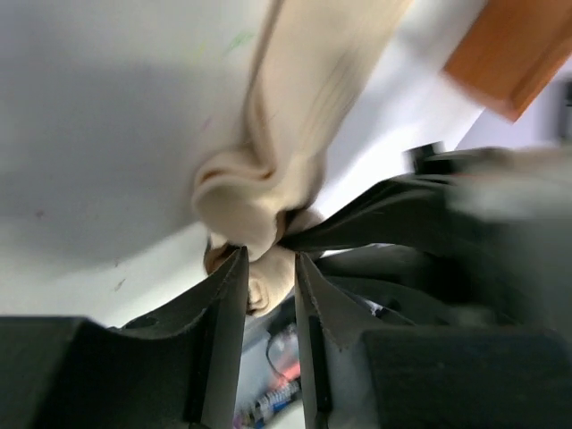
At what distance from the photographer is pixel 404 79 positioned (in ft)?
0.776

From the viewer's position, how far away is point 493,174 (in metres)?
0.125

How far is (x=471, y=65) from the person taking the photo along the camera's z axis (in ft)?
0.831

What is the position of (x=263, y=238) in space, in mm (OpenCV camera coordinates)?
(-10, 10, 170)

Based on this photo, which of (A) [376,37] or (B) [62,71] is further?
(A) [376,37]

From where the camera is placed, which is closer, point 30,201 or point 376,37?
point 30,201

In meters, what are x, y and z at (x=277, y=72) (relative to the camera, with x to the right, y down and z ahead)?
(-0.003, -0.057, 0.138)

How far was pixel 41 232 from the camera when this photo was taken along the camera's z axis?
0.105m

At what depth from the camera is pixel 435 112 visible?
345 millimetres

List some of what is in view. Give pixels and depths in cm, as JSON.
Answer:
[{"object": "ribbed cream fabric sock", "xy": [299, 98], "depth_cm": 15.9}]

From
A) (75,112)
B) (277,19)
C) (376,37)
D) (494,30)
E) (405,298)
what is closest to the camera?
(75,112)

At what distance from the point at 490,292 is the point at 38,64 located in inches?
5.64

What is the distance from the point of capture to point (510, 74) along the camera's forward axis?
241 mm

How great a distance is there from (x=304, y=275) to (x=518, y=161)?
3.84 inches

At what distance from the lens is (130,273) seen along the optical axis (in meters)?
0.151

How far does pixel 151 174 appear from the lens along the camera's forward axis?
124mm

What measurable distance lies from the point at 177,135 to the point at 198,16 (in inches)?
1.52

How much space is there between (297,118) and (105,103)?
0.090 meters
